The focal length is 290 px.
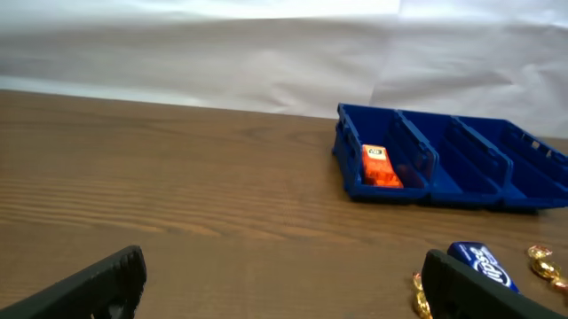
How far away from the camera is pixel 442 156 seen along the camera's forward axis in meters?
0.492

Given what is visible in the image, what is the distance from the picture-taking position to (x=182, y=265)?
282mm

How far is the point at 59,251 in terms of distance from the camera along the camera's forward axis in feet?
0.922

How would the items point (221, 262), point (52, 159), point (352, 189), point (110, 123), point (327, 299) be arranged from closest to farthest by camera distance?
point (327, 299)
point (221, 262)
point (352, 189)
point (52, 159)
point (110, 123)

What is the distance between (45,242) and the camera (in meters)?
0.288

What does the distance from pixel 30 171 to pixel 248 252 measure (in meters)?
0.318

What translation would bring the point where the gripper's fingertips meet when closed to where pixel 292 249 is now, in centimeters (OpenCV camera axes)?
(1.6, 6.2, 21.7)

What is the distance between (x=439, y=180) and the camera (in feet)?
1.488

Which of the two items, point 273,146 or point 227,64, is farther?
point 227,64

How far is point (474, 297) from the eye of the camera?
0.221 feet

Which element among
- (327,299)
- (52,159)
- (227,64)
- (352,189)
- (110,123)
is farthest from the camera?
(227,64)

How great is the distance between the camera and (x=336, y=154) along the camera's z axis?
476 mm

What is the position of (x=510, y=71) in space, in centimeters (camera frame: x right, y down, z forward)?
(46.8, -17.9, 57.2)

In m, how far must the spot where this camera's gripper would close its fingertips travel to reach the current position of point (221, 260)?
0.215

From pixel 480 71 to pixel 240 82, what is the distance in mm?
483

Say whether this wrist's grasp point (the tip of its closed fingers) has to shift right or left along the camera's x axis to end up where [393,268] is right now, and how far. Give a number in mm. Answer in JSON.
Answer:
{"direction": "right", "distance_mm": 123}

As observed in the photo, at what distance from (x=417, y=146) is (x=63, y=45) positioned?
0.656m

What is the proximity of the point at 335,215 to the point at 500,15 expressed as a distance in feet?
1.609

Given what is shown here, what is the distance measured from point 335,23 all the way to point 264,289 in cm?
46.0

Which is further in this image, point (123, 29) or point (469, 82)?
point (469, 82)

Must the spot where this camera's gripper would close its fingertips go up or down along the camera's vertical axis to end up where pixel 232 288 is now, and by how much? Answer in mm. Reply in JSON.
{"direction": "down", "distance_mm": 84}

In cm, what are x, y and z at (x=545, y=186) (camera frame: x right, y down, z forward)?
(38.5, 3.8, 41.0)

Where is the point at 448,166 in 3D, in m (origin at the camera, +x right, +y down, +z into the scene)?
(0.283, 0.010, 0.473)

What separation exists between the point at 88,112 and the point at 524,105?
89.2 centimetres

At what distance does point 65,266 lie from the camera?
0.881 ft

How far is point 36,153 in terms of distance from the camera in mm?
412

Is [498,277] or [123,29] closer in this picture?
[498,277]
